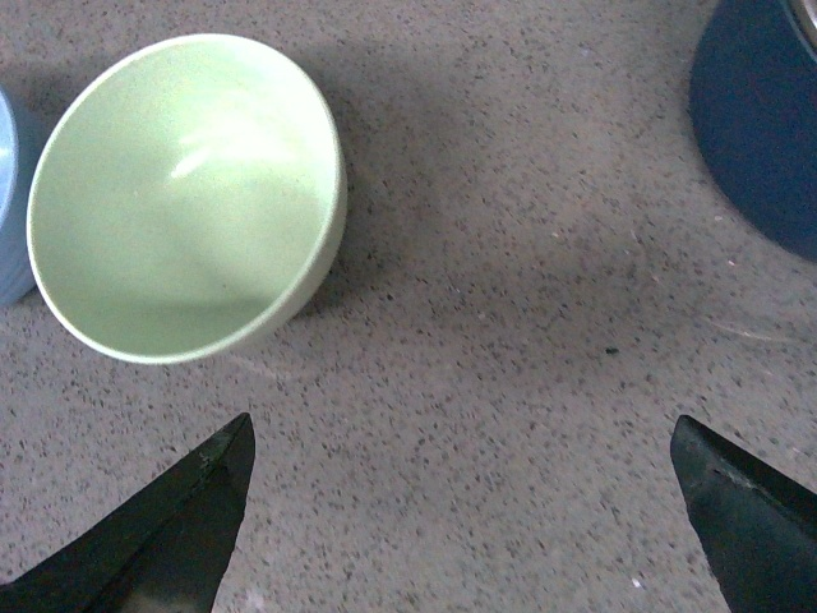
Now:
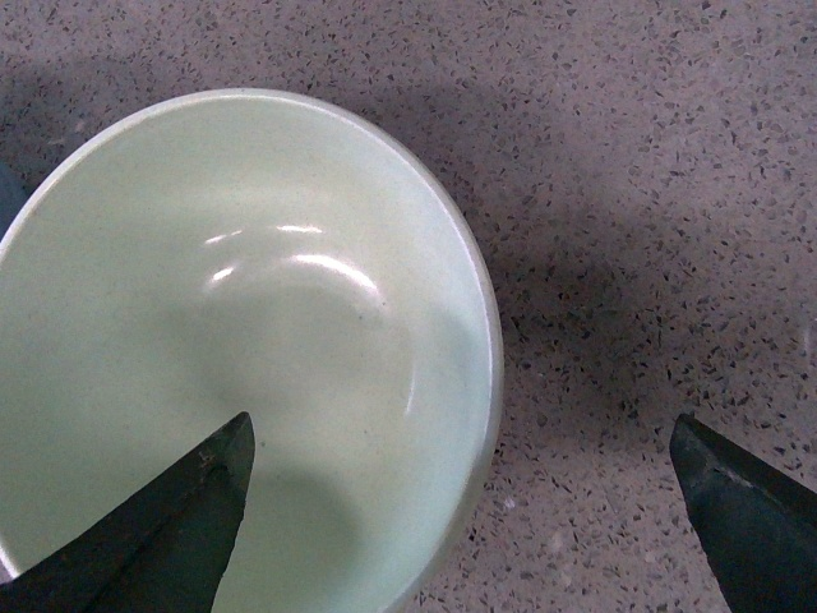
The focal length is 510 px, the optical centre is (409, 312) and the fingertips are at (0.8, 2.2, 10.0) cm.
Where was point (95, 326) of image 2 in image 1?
[103, 211]
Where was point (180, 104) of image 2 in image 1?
[152, 50]
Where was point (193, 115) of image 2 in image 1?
[161, 56]
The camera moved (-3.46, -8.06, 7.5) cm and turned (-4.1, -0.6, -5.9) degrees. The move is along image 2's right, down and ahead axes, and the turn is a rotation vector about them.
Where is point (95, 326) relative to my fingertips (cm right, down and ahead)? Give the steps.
In image 1: (103, 211)
Lens distortion: small
Corrected for the turn = (103, 211) rotated by (4.1, 0.6, 5.9) degrees = (118, 142)
Shift in y = 142 - 326 = -184 px
Pixels from centre = 142 - 312 = -170 px
Depth = (focal length · move down - pixels from centre · move ahead) / shift = (510 · (-8.06) - (-170) · 7.5) / (-184) = (-4110.6 - (-1275)) / (-184) = -2835.6 / (-184) = 15.4 cm
Right of the camera = (x - centre x) · depth / focal length = (95 - 409) · 15.4 / 510 = -9.5 cm
Down from the camera = (y - centre y) · depth / focal length = (326 - 312) · 15.4 / 510 = 0.4 cm
From the fingertips = (right, down, depth) - fingertips = (-9.5, 0.4, 15.4) - (0.8, 2.2, 10.0) = (-10.3, -1.8, 5.4) cm
Is that point where the fingertips would close? no
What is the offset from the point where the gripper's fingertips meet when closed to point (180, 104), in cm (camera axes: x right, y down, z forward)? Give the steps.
In image 1: (152, 50)
Lens distortion: small
Corrected for the turn = (152, 50) rotated by (4.1, 0.6, 5.9) degrees = (179, -23)
Shift in y = -23 - 104 = -127 px
Pixels from centre = -23 - 312 = -335 px
Depth = (focal length · move down - pixels from centre · move ahead) / shift = (510 · (-8.06) - (-335) · 7.5) / (-127) = (-4110.6 - (-2512.5)) / (-127) = -1598.1 / (-127) = 12.6 cm
Right of the camera = (x - centre x) · depth / focal length = (180 - 409) · 12.6 / 510 = -5.7 cm
Down from the camera = (y - centre y) · depth / focal length = (104 - 312) · 12.6 / 510 = -5.1 cm
From the fingertips = (right, down, depth) - fingertips = (-5.7, -5.1, 12.6) - (0.8, 2.2, 10.0) = (-6.5, -7.3, 2.6) cm
Is that point where the fingertips would close? no
